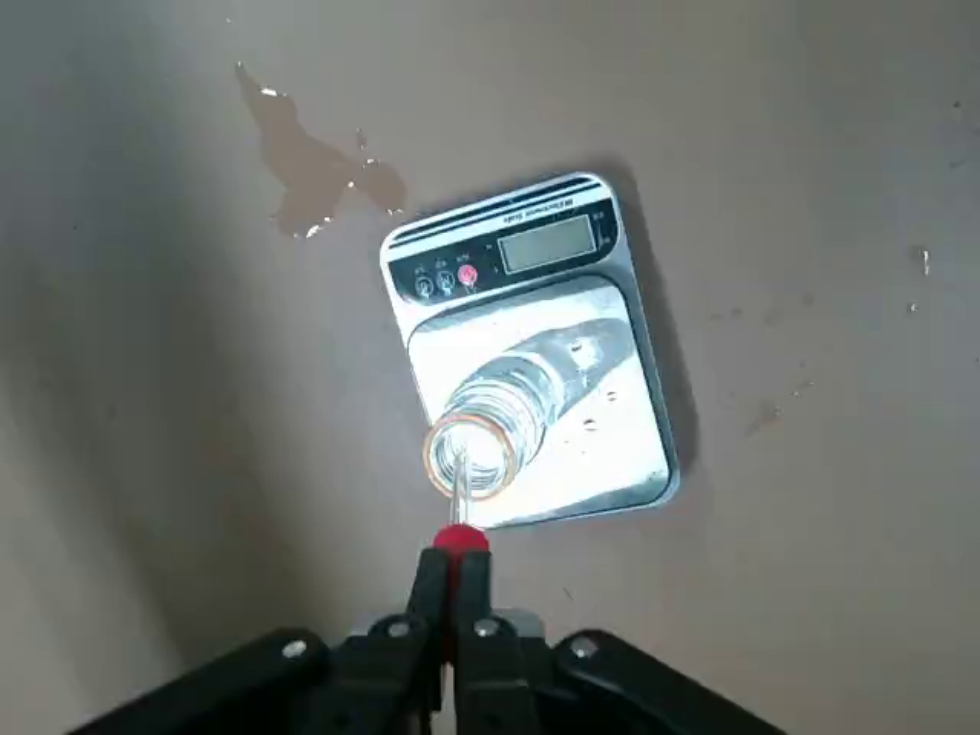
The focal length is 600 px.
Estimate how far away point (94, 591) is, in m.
0.531
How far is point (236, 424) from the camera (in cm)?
45.0
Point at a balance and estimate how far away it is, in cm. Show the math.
Pixel: (515, 291)
Opposite edges: (489, 200), (579, 515)
Size in pixels = √((579 - 489)² + (515 - 200)²) = 328 px
Actual size ≈ 19.9 cm
Distance from the camera = focal length · actual size / size in pixels = 600 · 19.9 / 328 = 36.4 cm
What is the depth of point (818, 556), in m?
0.371
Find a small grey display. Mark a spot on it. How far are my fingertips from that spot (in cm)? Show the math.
Where the fingertips would meet: at (459, 577), depth ≈ 15.6 cm
Small grey display: at (559, 241), depth ≈ 34.1 cm
Forward = object depth - fingertip depth = 34.1 - 15.6 = 18.5 cm
Right of the fingertips ≈ 4.7 cm
Down from the fingertips ≈ -12.9 cm
Straight-line distance = √(forward² + right² + down²) = √(18.5² + 4.7² + (-12.9)²) = 23.0 cm
